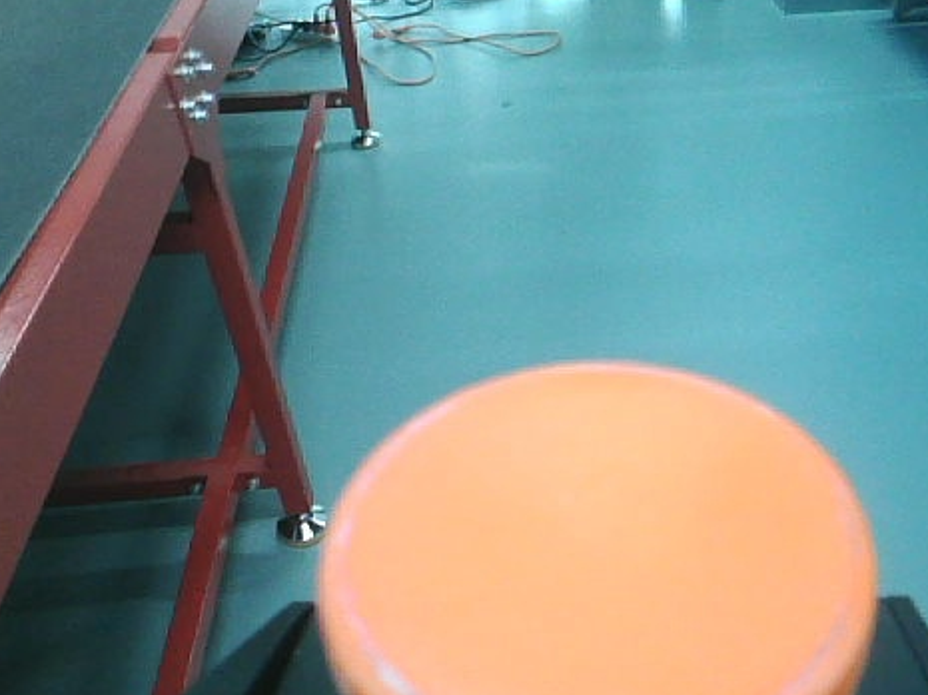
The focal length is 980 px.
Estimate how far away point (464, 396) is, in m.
0.104
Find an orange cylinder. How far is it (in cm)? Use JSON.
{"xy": [597, 548], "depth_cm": 8.7}
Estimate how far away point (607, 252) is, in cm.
225.2
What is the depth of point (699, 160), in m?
2.645
